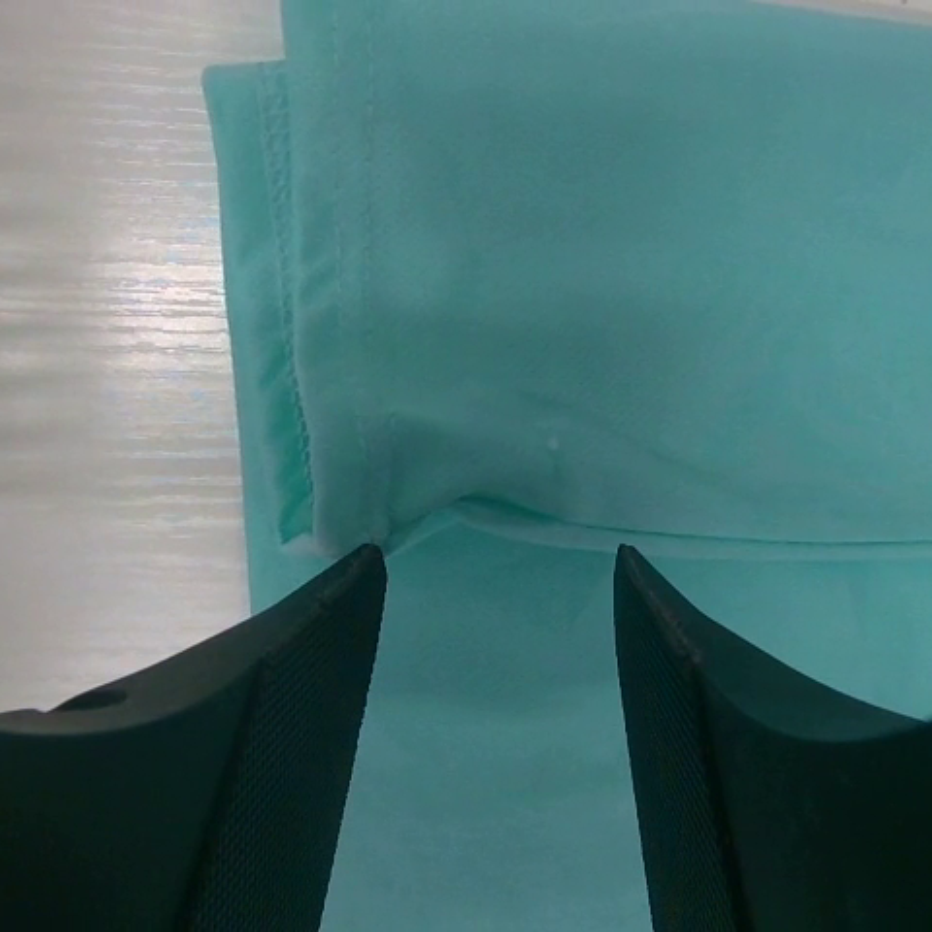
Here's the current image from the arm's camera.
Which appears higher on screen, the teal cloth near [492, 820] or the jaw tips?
the jaw tips

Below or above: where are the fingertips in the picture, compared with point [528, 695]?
above

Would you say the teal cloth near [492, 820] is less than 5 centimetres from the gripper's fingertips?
no

